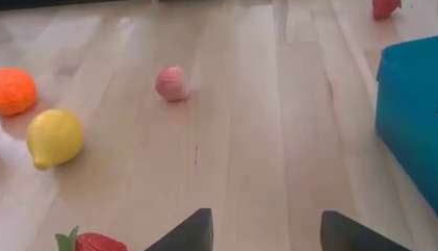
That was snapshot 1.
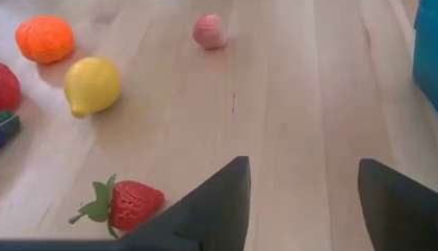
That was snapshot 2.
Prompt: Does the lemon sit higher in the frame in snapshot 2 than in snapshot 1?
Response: yes

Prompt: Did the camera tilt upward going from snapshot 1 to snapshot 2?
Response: no

